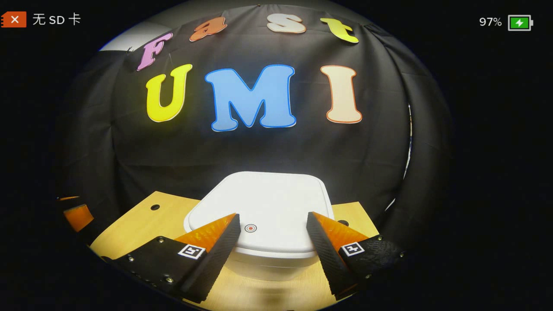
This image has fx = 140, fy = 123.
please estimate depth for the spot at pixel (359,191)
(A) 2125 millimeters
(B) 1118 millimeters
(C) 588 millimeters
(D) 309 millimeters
C
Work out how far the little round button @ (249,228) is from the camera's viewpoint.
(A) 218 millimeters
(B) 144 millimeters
B
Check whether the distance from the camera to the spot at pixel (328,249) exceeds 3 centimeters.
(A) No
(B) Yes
B
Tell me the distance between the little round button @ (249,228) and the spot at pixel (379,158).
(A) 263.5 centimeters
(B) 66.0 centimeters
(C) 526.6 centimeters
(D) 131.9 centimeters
B
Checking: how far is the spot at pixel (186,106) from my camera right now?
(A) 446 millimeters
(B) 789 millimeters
A
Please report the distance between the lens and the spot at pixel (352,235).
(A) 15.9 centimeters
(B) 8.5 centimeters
B
